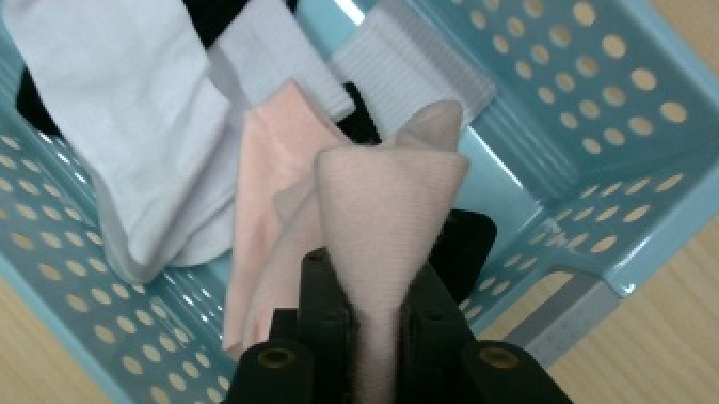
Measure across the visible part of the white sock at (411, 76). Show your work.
Actual size ~ 4.8 cm
Edge pixels: (374, 118), (442, 42)
Apparent size = sqrt((442 - 374)**2 + (118 - 42)**2) = 102 px
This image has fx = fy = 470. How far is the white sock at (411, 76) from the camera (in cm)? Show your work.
Depth = focal length * actual size / apparent size = 470 * 4.8 / 102 = 22.1 cm
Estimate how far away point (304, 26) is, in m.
0.23
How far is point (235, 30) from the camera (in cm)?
21.5
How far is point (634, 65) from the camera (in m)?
0.16
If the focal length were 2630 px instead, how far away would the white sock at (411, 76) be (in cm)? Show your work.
Depth = focal length * actual size / apparent size = 2630 * 4.8 / 102 = 123.8 cm
